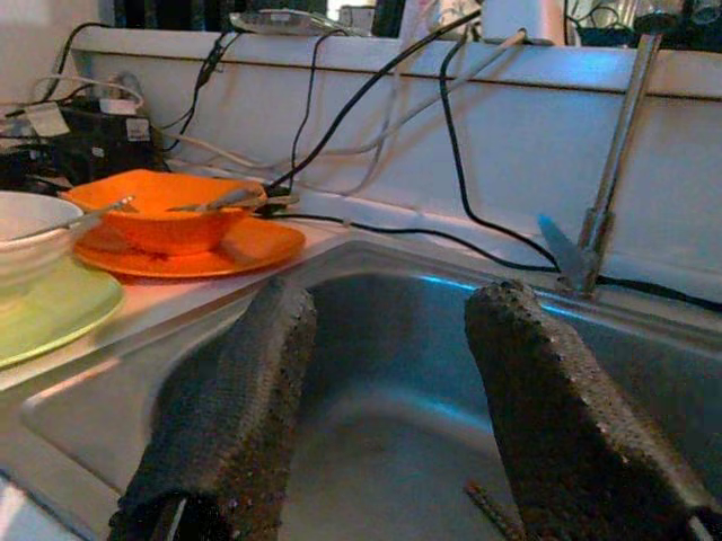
**Do you see a sink basin anywhere? (yes/no)**
Yes.

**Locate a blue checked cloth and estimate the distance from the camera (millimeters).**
No blue checked cloth visible.

**How far away does the surface at column 305, row 72 sit from the point where this was shot? Answer in millimeters. A rough figure will do. Leave out the unit.**
591

